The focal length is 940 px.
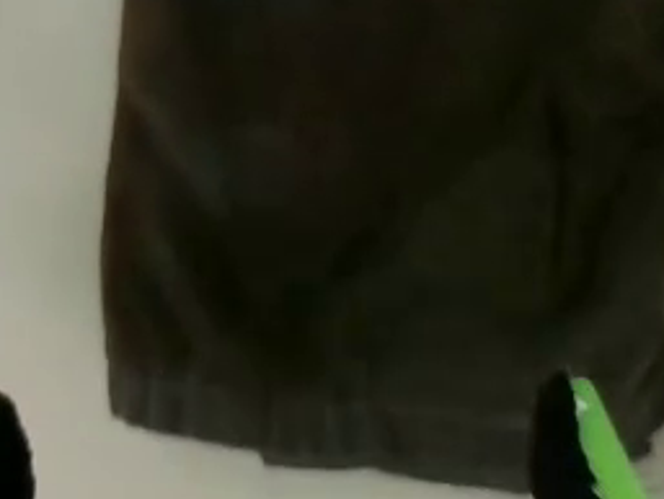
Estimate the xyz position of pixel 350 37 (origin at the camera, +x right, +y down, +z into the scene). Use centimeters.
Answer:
(0.5, -5.2, 22.8)

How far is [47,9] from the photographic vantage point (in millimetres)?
248

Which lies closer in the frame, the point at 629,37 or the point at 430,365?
the point at 629,37

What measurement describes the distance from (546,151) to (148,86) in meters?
0.102

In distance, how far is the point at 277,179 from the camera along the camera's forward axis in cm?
24.0

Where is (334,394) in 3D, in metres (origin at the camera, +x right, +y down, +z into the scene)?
(0.001, 0.038, 0.249)

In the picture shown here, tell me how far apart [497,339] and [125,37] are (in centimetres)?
12.4

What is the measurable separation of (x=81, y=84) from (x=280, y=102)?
2.37 inches

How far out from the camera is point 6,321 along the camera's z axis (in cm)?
27.8

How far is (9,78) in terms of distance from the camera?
10.06 inches

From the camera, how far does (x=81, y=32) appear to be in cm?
24.8

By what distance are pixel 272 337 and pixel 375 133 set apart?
0.196ft

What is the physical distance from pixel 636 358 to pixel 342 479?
94 millimetres

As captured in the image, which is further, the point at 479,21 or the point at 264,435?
the point at 264,435

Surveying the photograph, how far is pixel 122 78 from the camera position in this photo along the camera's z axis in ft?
0.802

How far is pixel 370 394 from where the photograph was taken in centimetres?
24.8

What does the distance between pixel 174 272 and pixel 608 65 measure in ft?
0.403

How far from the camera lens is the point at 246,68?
23.3 centimetres

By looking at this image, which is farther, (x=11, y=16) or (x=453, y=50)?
(x=11, y=16)

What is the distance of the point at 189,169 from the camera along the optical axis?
0.795ft

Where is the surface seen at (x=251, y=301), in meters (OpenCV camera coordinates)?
(-0.021, 0.014, 0.246)
